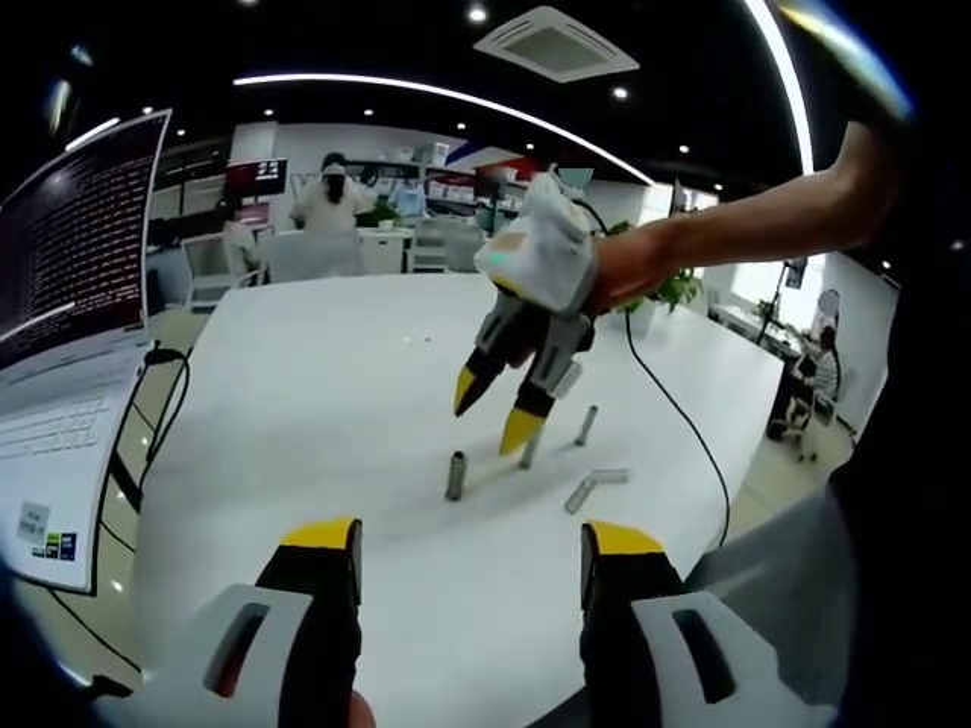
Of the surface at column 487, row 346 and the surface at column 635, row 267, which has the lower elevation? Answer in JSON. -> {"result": "surface at column 487, row 346"}
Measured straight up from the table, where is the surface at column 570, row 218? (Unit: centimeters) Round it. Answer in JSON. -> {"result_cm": 27}
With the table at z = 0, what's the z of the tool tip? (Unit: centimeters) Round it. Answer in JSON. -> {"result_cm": 15}
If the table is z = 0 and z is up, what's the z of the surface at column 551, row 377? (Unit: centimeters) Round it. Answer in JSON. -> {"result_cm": 15}
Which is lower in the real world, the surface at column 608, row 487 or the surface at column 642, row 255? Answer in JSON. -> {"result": "surface at column 608, row 487"}
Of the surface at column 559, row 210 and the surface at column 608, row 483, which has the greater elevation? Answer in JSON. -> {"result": "surface at column 559, row 210"}
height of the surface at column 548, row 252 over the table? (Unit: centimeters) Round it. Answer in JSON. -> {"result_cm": 24}
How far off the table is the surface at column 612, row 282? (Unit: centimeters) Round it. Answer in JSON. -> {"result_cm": 23}
